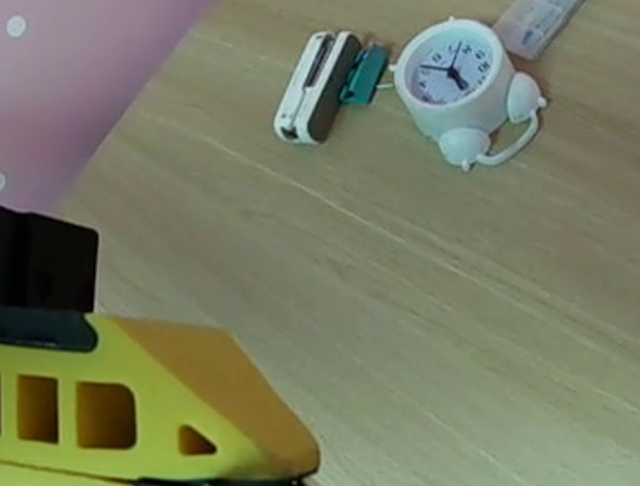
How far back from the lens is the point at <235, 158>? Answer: 63.9 cm
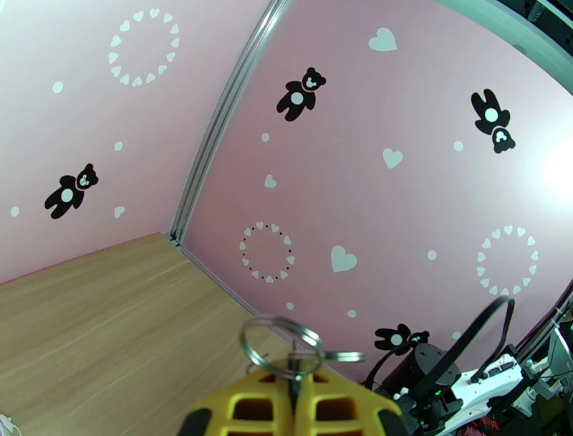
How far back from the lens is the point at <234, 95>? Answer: 76.9 cm
